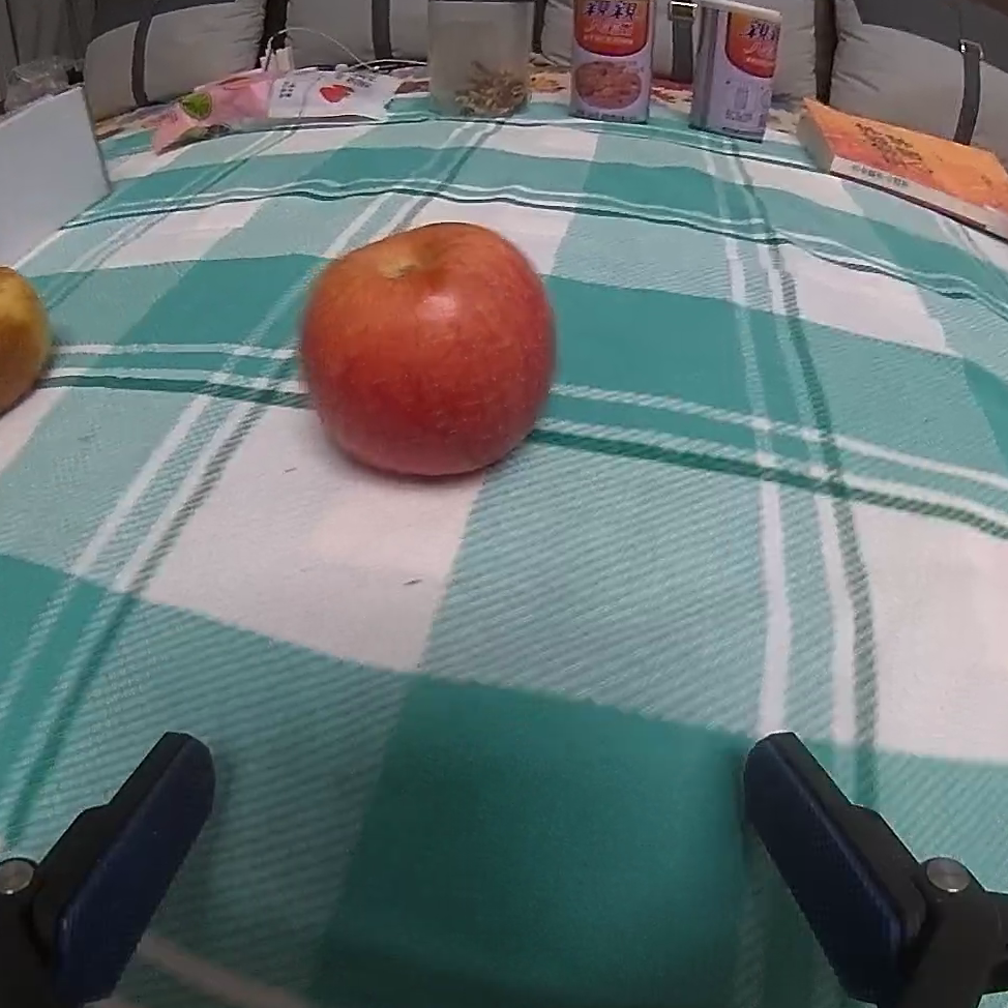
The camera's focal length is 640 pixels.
The distance from the camera to the red apple is 0.132 m.
Between the orange book and the snack bag, the greater distance from the camera belongs to the snack bag.
Measured in 3D, the distance from the snack bag @ column 259, row 99 to the orange book @ column 923, row 164 is 0.555 m.
Width-wise, the red apple comes in at 0.062 m.
